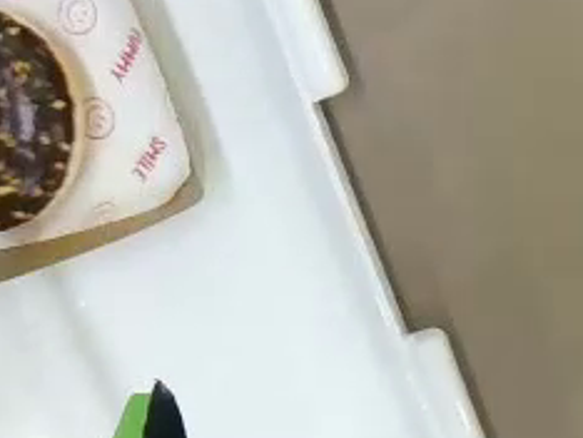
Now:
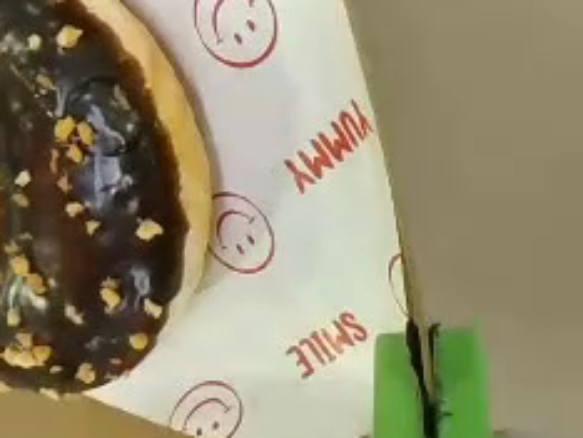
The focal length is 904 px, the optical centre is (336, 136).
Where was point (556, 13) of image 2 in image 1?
out of view
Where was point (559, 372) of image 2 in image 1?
out of view
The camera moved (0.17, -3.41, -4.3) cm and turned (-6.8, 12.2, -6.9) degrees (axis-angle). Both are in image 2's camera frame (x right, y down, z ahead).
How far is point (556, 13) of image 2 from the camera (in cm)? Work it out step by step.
Match in image 1: out of view, so can't triangulate
Depth by eye ≈ 38.5 cm
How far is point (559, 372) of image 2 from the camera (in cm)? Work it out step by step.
Match in image 1: out of view, so can't triangulate
Depth by eye ≈ 43.9 cm
